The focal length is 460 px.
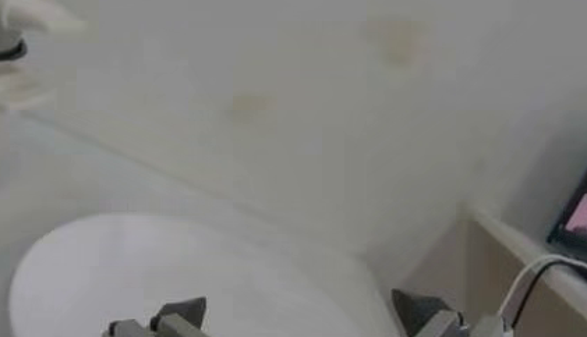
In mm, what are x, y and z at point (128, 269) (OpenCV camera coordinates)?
(-149, 91, 405)

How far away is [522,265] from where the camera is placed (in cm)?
75.4

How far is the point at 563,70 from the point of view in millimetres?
688

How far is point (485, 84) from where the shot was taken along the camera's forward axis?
0.685 metres

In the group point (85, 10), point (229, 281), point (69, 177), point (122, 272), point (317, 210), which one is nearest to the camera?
point (122, 272)

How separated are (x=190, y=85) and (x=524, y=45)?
481 millimetres

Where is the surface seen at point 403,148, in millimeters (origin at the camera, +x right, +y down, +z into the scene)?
(165, -29, 700)

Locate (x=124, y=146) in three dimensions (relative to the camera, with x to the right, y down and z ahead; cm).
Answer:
(-24.6, -3.1, 66.3)

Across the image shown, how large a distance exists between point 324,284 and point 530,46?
1.479 feet

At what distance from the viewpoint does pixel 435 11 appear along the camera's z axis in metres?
0.655

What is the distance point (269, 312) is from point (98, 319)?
0.175 m

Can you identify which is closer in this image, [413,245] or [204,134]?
[204,134]

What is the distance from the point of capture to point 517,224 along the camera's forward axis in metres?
0.742

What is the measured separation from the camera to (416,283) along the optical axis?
76.1 cm

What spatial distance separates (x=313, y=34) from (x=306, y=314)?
0.381 meters

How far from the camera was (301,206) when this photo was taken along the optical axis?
2.326 ft

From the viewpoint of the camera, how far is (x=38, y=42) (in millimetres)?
622

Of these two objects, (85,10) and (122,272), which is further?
(85,10)

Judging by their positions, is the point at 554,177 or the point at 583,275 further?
the point at 554,177

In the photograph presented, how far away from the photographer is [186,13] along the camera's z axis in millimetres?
636

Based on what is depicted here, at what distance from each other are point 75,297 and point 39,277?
3.0 centimetres

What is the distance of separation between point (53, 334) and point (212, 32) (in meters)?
0.463

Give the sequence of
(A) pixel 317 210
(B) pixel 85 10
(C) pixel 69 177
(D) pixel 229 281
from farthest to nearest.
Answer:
(A) pixel 317 210 → (B) pixel 85 10 → (C) pixel 69 177 → (D) pixel 229 281
